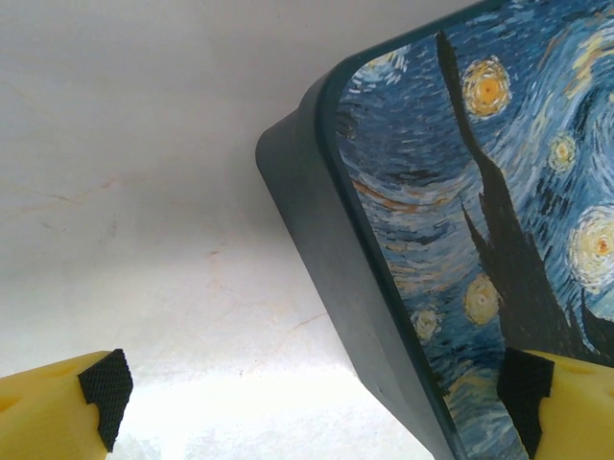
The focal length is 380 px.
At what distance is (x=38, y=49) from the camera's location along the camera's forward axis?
115 millimetres

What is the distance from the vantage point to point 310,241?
0.367ft

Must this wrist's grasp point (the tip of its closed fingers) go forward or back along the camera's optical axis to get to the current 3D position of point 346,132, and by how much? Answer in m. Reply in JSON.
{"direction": "back", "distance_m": 0.024}

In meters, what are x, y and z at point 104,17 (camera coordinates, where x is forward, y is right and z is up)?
(0.119, -0.065, 0.068)

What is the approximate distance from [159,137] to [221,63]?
0.034 meters

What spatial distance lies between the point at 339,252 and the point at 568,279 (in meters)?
0.057

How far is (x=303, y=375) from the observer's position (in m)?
0.154

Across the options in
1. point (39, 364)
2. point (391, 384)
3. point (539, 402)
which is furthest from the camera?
point (39, 364)

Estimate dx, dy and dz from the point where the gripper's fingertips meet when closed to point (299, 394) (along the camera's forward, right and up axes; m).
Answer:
(0.061, -0.005, -0.033)

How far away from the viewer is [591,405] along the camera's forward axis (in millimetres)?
65

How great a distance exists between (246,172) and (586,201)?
0.339ft

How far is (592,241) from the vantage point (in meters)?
0.093

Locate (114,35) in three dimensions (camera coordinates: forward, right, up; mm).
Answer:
(121, -62, 63)

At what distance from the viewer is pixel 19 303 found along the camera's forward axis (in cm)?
12.0

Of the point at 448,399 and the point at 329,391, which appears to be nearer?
the point at 448,399

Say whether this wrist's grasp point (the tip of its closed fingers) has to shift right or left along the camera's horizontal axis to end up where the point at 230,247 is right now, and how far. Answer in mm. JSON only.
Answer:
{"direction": "left", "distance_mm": 30}

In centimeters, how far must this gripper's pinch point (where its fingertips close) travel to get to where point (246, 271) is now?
5.8

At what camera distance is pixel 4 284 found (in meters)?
0.118

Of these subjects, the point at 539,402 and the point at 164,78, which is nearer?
the point at 539,402

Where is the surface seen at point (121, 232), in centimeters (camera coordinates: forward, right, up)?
(12.7, -6.3, -0.1)

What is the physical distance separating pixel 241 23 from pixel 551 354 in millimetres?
139

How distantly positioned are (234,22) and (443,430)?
0.139m

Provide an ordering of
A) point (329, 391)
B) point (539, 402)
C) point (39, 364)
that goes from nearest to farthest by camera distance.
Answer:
1. point (539, 402)
2. point (39, 364)
3. point (329, 391)

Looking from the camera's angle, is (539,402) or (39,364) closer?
(539,402)

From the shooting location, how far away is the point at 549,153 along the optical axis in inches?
3.34

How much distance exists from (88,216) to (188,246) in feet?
0.110

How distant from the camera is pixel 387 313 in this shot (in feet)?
0.257
